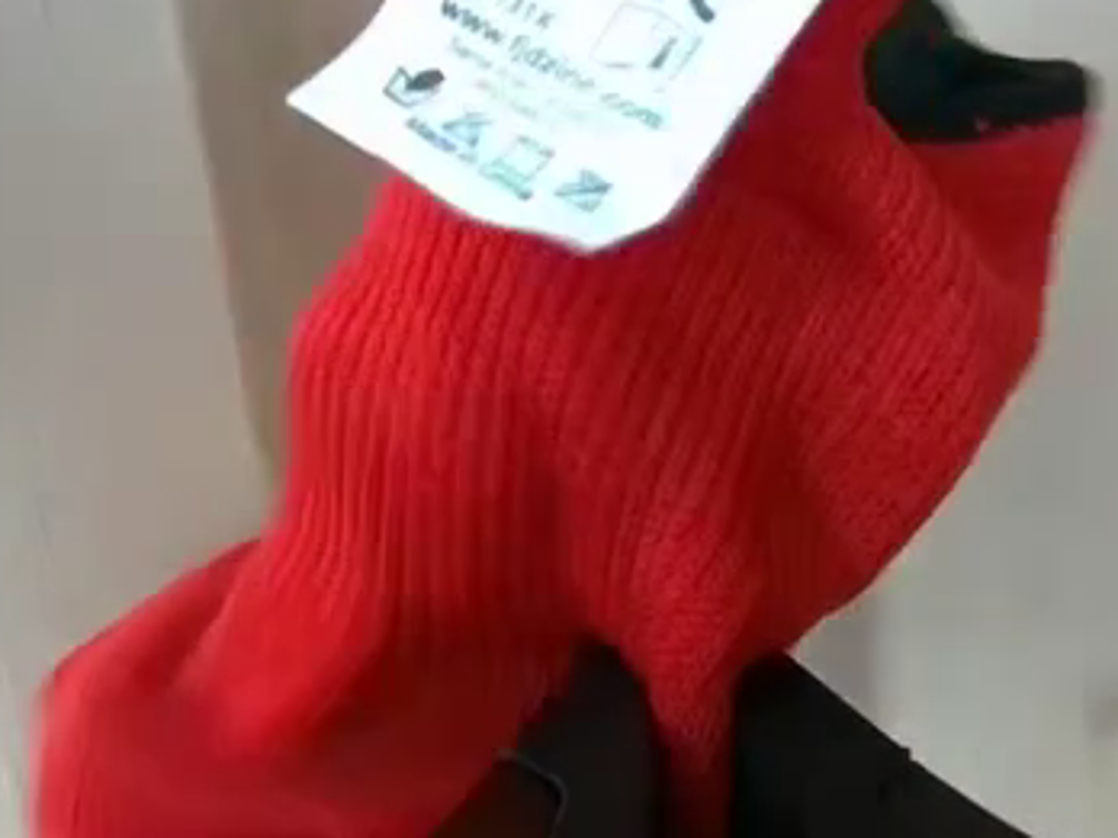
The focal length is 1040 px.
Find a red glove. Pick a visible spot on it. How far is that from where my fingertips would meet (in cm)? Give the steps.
Where the fingertips would meet: at (671, 695), depth ≈ 11.0 cm
Red glove: at (637, 441), depth ≈ 9.0 cm
Ahead = object depth − fingertip depth = 9.0 − 11.0 = -2.0 cm
Right of the fingertips ≈ -0.5 cm
Down from the fingertips ≈ -2.5 cm
Straight-line distance = √(ahead² + right² + down²) = √((-2.0)² + (-0.5)² + (-2.5)²) = 3.2 cm
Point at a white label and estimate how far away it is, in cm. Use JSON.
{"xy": [557, 65], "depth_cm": 7.7}
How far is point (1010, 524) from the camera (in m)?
0.16
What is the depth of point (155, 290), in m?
0.13
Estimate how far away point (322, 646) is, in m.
0.10
